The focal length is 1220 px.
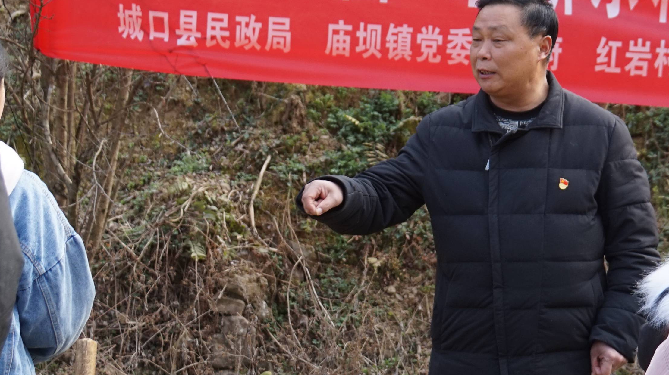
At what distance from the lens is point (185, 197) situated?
6.56 meters

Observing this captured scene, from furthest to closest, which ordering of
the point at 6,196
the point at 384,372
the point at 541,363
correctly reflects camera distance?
the point at 384,372 → the point at 541,363 → the point at 6,196

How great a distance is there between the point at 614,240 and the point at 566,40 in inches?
71.2

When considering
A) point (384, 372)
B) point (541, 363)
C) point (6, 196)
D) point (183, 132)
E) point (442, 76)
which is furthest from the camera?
point (183, 132)

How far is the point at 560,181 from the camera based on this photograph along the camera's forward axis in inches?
126

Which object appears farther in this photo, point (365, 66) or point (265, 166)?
point (265, 166)

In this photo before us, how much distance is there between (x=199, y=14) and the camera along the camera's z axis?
16.1 ft

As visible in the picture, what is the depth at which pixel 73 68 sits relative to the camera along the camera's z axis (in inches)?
202

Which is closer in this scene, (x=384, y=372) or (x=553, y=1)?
(x=553, y=1)

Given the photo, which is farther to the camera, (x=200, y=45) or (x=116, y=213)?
(x=116, y=213)

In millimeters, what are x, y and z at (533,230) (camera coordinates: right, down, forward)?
(522, 113, 3174)

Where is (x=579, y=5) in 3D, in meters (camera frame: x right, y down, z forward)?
(1.00, -0.75, 4.90)

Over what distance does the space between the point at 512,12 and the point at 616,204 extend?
0.59 meters

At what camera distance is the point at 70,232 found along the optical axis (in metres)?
2.61

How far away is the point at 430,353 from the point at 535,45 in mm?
1880

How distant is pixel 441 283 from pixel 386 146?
3.93m

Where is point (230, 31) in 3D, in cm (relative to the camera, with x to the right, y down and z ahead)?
(-40, -62, 493)

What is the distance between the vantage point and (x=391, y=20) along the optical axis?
16.1ft

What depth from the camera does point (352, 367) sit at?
19.5ft

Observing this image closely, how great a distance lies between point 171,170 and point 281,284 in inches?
35.5

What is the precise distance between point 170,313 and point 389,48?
6.41 ft

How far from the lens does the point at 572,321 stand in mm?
3157

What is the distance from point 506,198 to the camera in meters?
3.21
